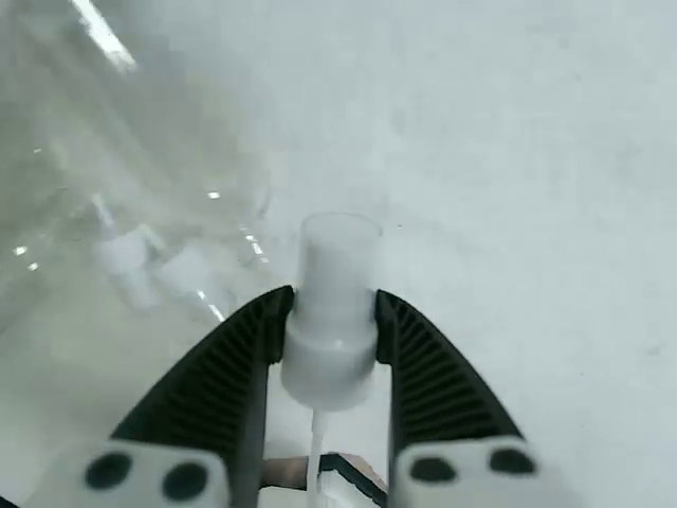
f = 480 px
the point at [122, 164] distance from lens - 20.0cm
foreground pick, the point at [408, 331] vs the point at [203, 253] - the point at [408, 331]
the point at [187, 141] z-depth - 19.4cm
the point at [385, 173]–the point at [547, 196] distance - 6.8cm
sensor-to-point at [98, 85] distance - 18.7cm
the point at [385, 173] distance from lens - 19.7cm
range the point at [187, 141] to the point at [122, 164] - 3.1cm
